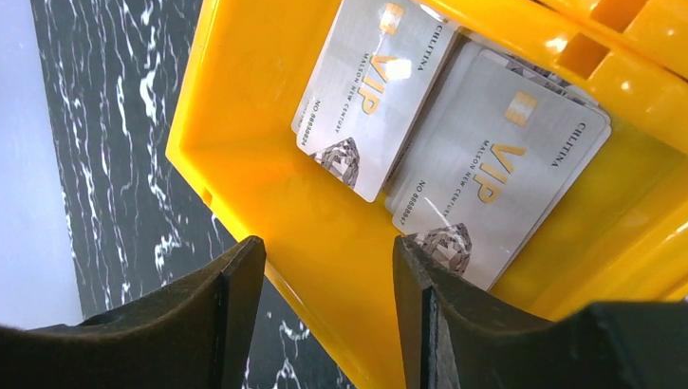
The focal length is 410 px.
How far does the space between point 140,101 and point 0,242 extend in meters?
0.360

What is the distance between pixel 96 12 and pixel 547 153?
407 millimetres

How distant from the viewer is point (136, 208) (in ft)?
1.315

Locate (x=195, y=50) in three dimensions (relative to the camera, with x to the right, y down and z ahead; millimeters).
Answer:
(-58, -57, 162)

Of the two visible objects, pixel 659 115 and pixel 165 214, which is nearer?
pixel 659 115

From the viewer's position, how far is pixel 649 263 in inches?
4.23

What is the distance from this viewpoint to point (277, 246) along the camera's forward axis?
0.522 feet

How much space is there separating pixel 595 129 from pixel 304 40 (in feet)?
0.404

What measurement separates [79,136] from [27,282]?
0.262 meters

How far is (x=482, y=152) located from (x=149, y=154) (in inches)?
11.94

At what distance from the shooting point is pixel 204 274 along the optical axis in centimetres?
10.4

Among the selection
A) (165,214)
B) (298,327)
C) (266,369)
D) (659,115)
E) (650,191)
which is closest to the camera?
(659,115)

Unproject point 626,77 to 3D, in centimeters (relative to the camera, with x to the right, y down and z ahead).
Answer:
(6.1, -2.5, 8.8)

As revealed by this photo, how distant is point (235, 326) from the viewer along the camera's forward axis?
0.341 feet

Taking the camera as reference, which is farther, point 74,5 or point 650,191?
point 74,5

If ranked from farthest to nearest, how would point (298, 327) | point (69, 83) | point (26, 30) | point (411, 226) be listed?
point (26, 30), point (69, 83), point (298, 327), point (411, 226)

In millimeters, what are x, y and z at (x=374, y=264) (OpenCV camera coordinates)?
(13, 29, 171)

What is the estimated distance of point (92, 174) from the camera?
457 millimetres

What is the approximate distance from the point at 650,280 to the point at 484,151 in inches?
2.82

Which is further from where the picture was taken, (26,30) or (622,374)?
(26,30)

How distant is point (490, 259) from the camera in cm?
16.5

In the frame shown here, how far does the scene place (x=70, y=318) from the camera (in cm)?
61.0

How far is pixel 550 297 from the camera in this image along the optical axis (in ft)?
0.478
